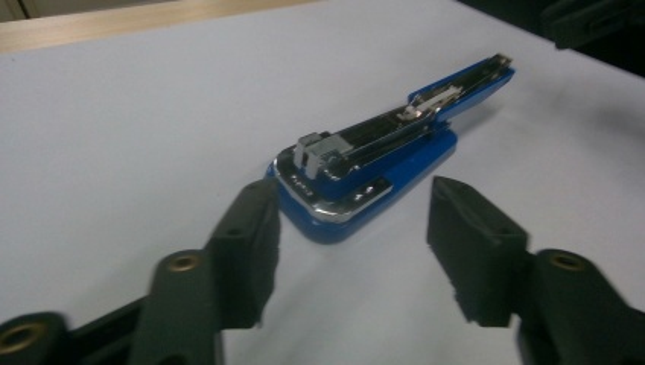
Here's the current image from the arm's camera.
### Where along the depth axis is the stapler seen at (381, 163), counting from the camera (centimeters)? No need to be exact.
About 18 centimeters

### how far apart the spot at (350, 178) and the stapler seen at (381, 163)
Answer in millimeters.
About 27 millimeters

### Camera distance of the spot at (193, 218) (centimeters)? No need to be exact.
About 16 centimeters

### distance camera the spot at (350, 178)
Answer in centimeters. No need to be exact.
About 17 centimeters

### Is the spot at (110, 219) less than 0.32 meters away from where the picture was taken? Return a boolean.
True

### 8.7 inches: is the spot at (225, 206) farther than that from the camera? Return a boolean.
False

